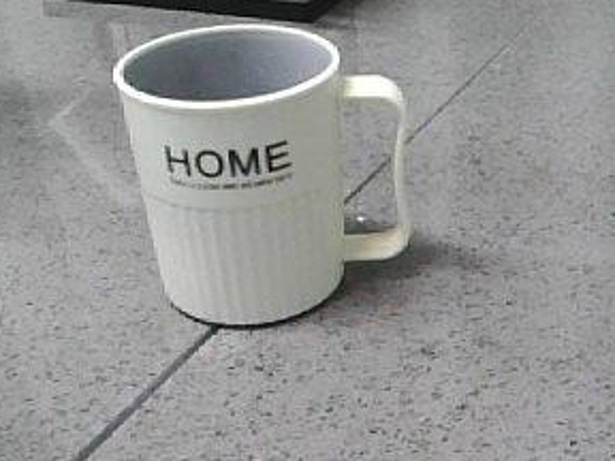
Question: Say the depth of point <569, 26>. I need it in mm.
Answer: Approximately 686 mm.

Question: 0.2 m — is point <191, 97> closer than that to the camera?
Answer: no

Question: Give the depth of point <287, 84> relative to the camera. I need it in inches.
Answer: 16.9 in.

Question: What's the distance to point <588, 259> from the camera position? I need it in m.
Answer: 0.441 m or so.

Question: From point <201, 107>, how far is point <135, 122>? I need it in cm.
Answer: approx 3.2 cm

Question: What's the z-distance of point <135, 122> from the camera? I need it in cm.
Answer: Roughly 38.5 cm from the viewpoint.

